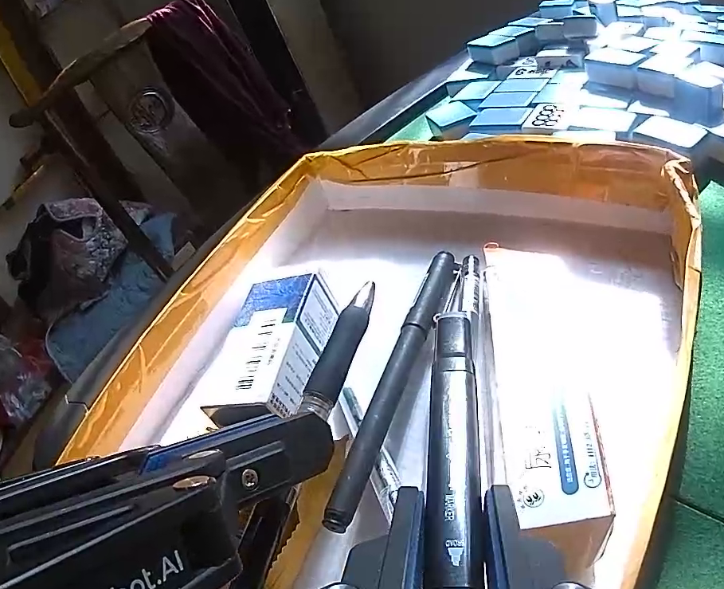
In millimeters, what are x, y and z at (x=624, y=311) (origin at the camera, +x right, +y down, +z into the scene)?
(107, 4, 181)

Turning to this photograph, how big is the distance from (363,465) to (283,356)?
0.055 m

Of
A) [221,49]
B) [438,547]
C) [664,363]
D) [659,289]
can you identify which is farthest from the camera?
[221,49]

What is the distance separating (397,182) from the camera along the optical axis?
27.9cm

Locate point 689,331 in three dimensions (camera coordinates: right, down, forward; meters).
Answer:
(0.091, 0.007, 0.115)

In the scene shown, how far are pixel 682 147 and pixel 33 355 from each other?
1547 mm

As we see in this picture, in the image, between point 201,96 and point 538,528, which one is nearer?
point 538,528

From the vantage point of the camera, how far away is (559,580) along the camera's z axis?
0.230 ft

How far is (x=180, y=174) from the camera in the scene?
37.02 inches

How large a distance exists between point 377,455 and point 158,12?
105.7cm

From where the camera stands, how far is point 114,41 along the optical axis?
799mm

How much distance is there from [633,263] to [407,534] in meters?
0.167

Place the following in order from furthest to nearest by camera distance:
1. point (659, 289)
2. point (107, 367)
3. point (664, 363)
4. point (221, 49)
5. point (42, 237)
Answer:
point (42, 237) → point (221, 49) → point (107, 367) → point (659, 289) → point (664, 363)

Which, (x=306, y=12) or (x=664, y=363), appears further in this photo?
(x=306, y=12)

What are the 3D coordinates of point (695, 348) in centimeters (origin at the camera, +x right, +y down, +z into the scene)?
(13.3, 1.7, 16.3)

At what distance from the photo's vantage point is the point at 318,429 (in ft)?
0.426

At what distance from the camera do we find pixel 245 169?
1.088 m

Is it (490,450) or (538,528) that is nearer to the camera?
(538,528)

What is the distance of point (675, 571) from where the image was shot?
0.111 meters

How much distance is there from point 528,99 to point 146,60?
859mm

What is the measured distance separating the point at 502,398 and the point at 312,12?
6.207 feet

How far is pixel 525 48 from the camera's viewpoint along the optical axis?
0.413 m

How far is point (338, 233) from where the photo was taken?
0.291m
